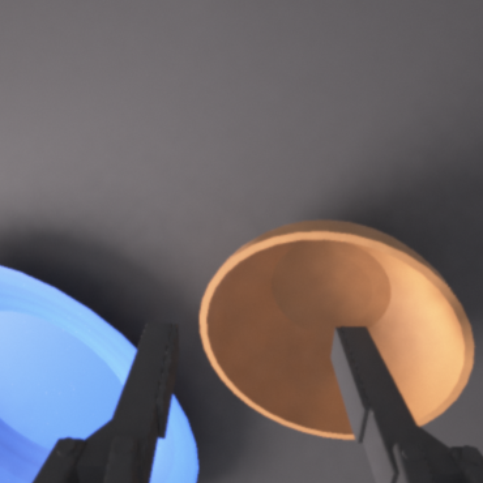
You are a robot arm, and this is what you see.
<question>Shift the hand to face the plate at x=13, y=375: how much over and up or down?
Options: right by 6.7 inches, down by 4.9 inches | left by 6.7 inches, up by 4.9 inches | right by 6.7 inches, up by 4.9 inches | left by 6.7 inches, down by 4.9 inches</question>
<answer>left by 6.7 inches, down by 4.9 inches</answer>
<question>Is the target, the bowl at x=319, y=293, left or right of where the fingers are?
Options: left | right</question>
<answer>right</answer>
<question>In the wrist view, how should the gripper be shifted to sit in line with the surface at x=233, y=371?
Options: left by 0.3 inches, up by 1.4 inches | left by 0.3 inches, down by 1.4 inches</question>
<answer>left by 0.3 inches, down by 1.4 inches</answer>
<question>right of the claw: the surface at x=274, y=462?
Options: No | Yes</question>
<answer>Yes</answer>
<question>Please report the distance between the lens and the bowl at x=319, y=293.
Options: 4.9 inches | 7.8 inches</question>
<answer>7.8 inches</answer>
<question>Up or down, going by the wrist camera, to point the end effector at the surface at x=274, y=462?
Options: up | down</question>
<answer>down</answer>
